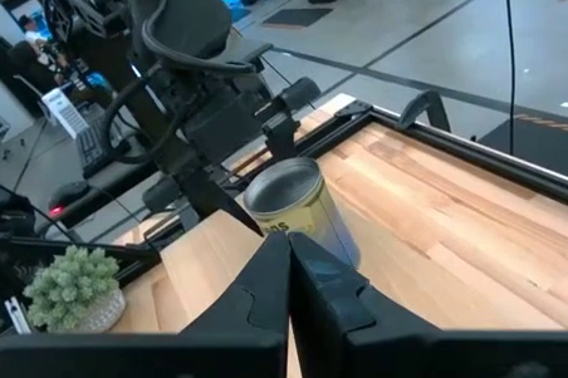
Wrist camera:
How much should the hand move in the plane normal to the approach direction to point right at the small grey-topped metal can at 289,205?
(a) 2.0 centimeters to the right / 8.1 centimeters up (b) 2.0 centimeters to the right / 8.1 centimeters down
b

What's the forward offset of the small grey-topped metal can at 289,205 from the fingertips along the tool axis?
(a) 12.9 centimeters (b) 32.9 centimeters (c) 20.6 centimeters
c

